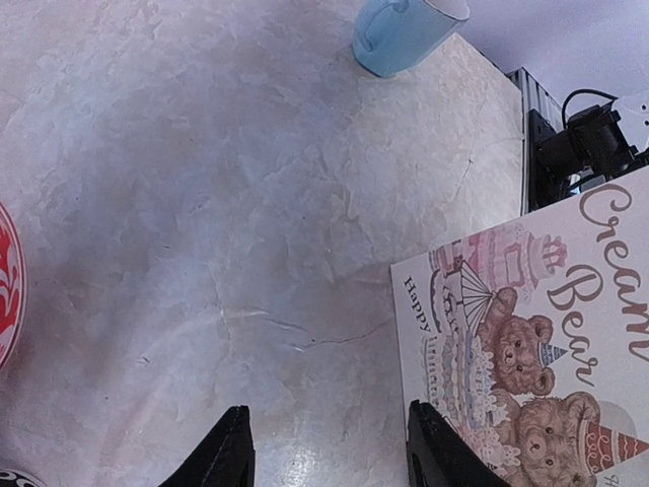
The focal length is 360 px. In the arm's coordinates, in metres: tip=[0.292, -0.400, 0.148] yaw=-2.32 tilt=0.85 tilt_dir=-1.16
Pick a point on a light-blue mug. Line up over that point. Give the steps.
Light-blue mug: pixel (398, 32)
Spot straight below the gripper: (241, 383)
Error right in the picture: about 0.106 m
Error up in the picture: about 0.282 m
Picture right, in the arm's axes = (cos(yaw), sin(yaw)) = (cos(-2.32), sin(-2.32)) = (-0.681, -0.732)
Picture up, in the arm's axes = (-sin(yaw), cos(yaw)) = (0.732, -0.681)
Move = error right * picture right + error up * picture up = 0.106 * (-0.681, -0.732) + 0.282 * (0.732, -0.681) = (0.134, -0.270) m
Goal = tip + move = (0.292, -0.400) + (0.134, -0.270) = (0.426, -0.670) m
Length of the move = sqrt(0.134^2 + (-0.270)^2) = 0.301 m
Lined up already (within 0.02 m)? 0.301 >= 0.02, so no
